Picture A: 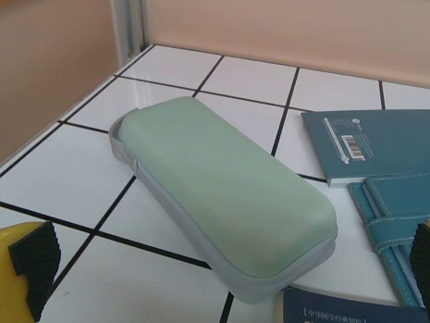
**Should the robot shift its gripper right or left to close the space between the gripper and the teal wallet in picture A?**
right

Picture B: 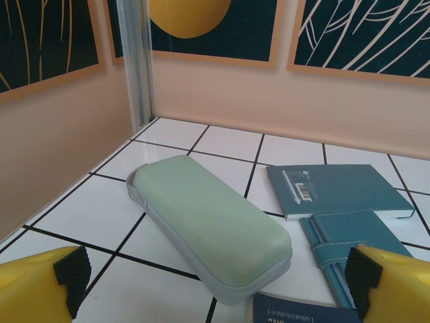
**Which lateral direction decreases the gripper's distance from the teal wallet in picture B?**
right

